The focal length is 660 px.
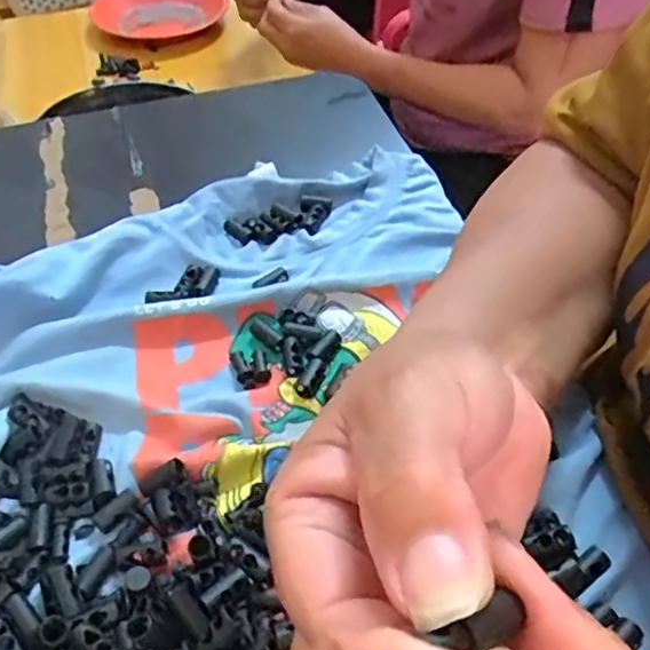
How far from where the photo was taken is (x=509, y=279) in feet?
0.826

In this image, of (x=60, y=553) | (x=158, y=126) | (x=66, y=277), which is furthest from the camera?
(x=158, y=126)

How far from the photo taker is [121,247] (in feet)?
1.128

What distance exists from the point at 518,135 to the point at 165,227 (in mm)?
626

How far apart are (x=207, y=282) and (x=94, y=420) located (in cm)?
9.1

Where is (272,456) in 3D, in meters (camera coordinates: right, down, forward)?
(-0.021, 0.053, 0.267)

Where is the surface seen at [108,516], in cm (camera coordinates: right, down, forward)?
(-8.4, 7.4, 25.1)

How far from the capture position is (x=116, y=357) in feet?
1.018

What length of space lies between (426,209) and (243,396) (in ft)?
0.528

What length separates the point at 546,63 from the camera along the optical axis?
0.738 m

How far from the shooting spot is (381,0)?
1372mm

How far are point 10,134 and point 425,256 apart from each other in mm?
302

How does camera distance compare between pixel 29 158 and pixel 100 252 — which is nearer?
pixel 100 252

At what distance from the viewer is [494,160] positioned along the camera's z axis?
0.880 m

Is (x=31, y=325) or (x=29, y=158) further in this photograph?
(x=29, y=158)

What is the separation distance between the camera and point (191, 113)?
0.456m

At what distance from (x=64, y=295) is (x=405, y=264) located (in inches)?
6.83

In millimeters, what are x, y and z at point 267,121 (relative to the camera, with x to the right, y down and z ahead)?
(-40, -139, 457)

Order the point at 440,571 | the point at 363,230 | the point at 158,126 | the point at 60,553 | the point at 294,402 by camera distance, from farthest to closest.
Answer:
the point at 158,126
the point at 363,230
the point at 294,402
the point at 60,553
the point at 440,571

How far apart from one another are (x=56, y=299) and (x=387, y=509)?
240 mm

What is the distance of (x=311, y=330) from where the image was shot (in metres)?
0.318

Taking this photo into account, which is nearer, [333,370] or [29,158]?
[333,370]

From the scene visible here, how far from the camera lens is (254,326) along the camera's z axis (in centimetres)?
31.8
